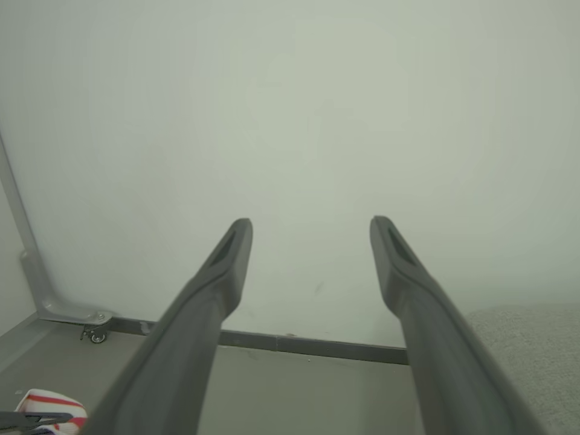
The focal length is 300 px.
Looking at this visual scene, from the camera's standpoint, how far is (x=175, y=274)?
75.4cm

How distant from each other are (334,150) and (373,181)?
97mm

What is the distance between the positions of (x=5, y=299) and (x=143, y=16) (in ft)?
2.48

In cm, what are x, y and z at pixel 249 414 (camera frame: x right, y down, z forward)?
(-8.4, 40.5, 61.2)

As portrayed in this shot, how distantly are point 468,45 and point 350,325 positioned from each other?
0.60 m

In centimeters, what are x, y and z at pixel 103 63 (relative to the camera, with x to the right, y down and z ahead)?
(-37.6, -31.1, 59.2)

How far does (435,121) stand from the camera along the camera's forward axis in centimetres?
51.5

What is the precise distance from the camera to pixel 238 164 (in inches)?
24.25

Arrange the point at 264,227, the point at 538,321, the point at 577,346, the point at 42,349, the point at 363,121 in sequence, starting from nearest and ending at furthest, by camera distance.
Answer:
1. the point at 577,346
2. the point at 538,321
3. the point at 363,121
4. the point at 264,227
5. the point at 42,349

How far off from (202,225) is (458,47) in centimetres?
59.5

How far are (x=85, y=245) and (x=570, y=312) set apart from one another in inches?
38.14

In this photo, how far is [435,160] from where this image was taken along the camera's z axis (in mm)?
540

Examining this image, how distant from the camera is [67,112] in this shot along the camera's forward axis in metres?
0.65

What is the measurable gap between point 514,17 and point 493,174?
0.814 ft

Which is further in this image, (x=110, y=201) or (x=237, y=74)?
(x=110, y=201)

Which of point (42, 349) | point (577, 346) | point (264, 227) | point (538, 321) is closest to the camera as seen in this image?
point (577, 346)

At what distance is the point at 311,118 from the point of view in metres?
0.55

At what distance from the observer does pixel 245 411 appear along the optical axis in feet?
2.02

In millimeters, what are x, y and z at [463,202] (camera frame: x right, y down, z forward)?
(327, -28, 558)

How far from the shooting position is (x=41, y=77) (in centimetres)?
62.9

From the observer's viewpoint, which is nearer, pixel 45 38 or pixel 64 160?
pixel 45 38

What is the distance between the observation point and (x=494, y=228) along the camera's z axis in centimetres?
56.5

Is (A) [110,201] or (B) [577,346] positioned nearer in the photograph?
(B) [577,346]
